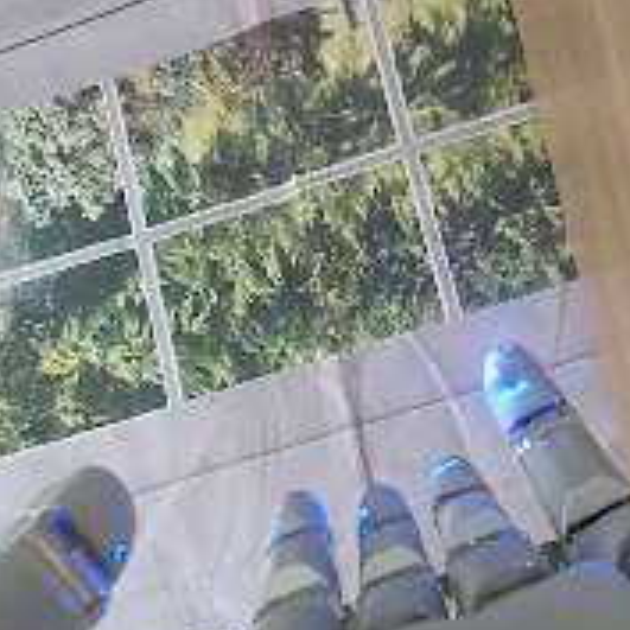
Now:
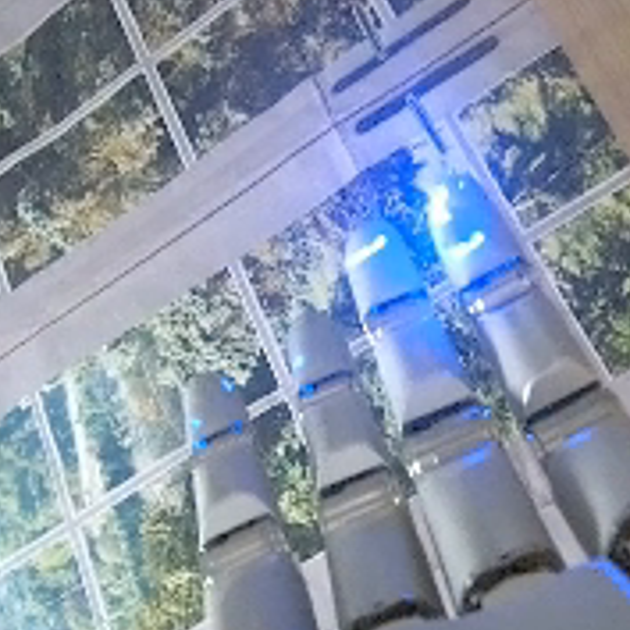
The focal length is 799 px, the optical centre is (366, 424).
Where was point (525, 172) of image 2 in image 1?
[430, 76]
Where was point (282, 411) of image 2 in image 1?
[130, 259]
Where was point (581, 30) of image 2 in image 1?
out of view
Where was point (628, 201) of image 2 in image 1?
[521, 137]
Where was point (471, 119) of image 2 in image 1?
[390, 0]
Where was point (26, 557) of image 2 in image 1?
out of view
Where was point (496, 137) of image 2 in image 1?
[410, 28]
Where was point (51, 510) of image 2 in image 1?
out of view
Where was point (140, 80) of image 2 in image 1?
out of view
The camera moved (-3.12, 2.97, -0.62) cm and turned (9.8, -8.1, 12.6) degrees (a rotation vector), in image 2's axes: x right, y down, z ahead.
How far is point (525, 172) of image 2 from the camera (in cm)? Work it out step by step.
In image 1: (430, 76)
Lens distortion: small, but non-square pixels can throw off triangulation
Depth ≈ 57.2 cm
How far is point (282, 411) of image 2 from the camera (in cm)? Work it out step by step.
In image 1: (130, 259)
Lens distortion: small, but non-square pixels can throw off triangulation
Depth ≈ 58.0 cm
